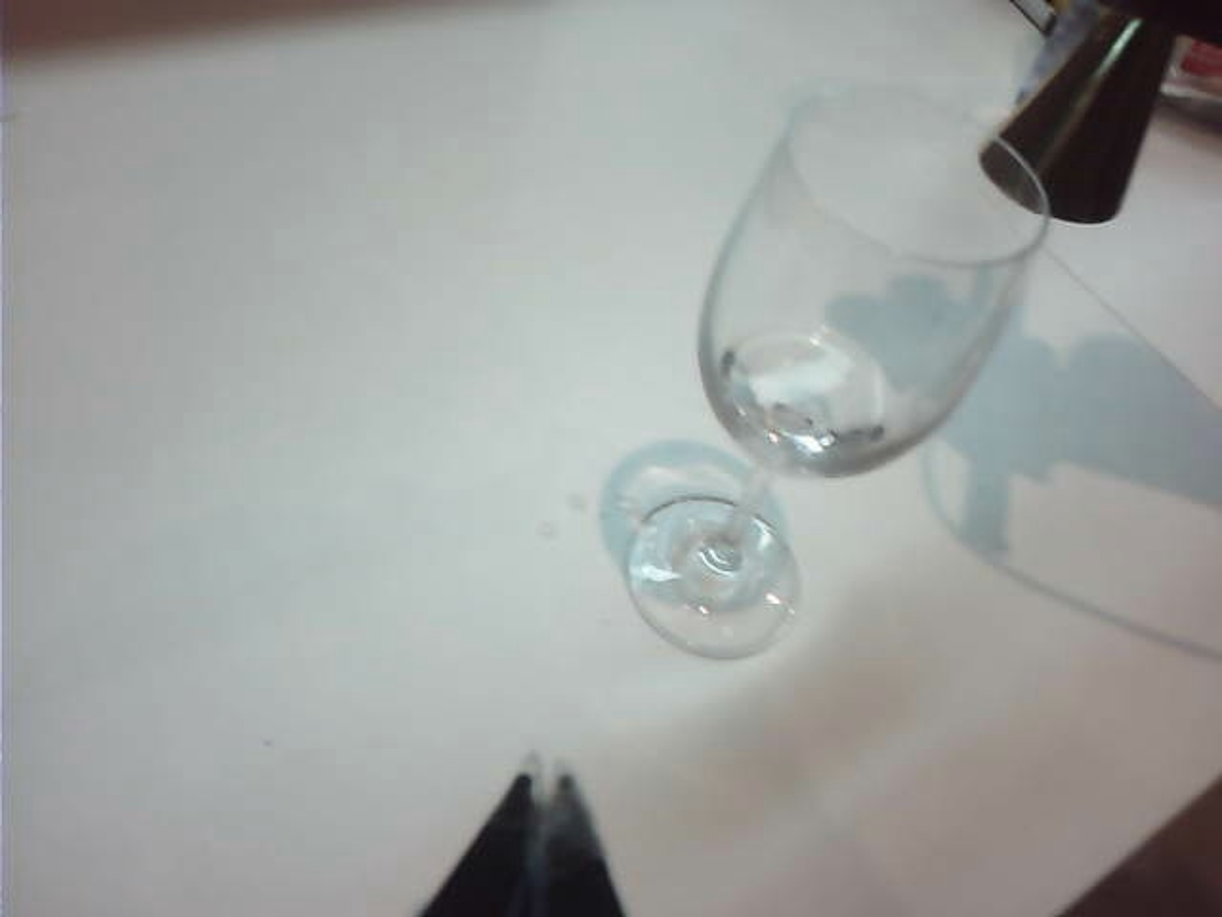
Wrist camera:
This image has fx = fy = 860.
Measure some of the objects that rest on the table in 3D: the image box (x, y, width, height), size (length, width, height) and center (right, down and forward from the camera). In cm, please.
- clear wine glass: [626, 88, 422, 571]; [6.9, 6.9, 20.0]; [5.7, -0.7, 28.2] cm

